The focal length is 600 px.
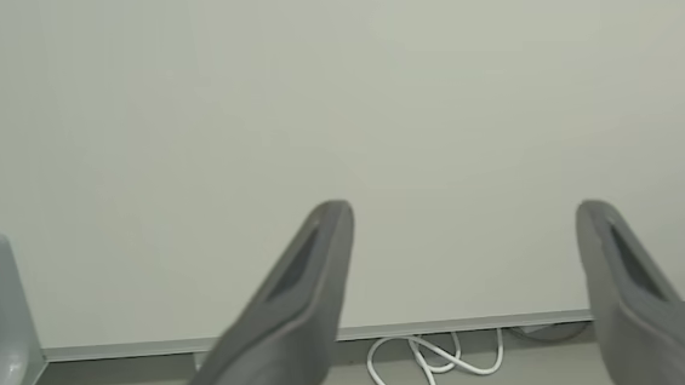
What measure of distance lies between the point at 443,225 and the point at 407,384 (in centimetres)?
23.7

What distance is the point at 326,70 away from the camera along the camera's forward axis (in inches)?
26.17

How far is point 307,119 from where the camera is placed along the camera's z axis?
68.8 centimetres

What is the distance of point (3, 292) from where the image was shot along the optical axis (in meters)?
0.77

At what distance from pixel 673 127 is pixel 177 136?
59.5cm

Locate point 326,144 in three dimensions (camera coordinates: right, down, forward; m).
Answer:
(-0.015, -0.056, 0.701)

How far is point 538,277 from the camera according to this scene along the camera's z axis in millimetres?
784

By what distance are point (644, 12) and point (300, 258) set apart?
67.4 centimetres

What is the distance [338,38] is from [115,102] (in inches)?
9.55

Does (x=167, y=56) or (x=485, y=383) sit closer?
(x=167, y=56)

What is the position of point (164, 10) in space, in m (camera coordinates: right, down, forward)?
(-0.174, -0.184, 0.641)

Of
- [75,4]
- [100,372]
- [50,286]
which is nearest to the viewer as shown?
[75,4]

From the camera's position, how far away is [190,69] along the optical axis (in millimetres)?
667

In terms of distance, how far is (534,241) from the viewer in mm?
759

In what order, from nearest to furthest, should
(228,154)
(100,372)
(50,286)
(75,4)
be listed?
1. (75,4)
2. (228,154)
3. (50,286)
4. (100,372)

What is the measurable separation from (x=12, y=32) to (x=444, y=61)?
432mm

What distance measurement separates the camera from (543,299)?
801 mm

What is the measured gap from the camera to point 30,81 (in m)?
0.68

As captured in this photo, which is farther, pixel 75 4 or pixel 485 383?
pixel 485 383

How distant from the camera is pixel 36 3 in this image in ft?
2.10

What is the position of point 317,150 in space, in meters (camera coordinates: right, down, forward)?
(-0.026, -0.049, 0.704)

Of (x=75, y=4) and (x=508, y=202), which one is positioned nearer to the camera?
(x=75, y=4)

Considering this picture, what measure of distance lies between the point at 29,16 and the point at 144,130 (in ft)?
0.49
